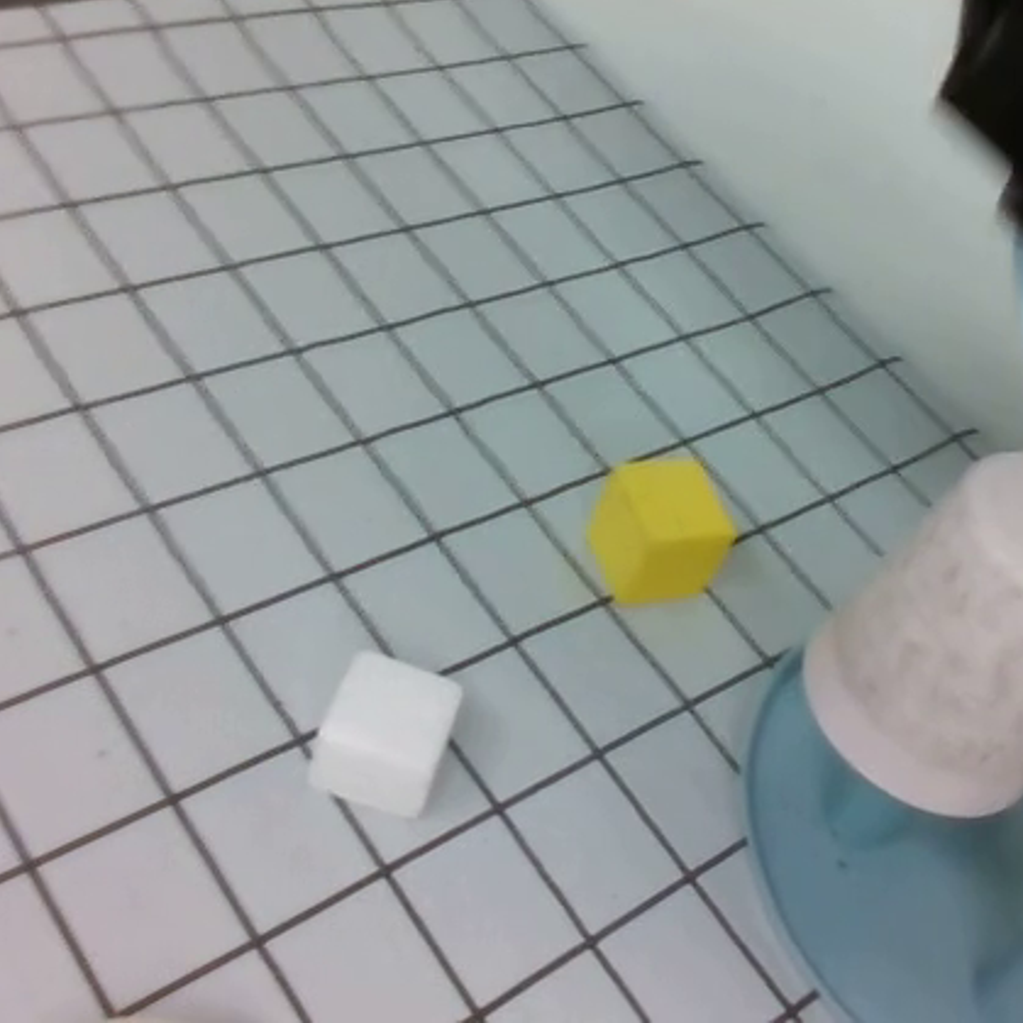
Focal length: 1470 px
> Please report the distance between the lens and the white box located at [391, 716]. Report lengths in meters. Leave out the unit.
0.405
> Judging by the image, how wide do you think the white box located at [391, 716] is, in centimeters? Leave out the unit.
3.2
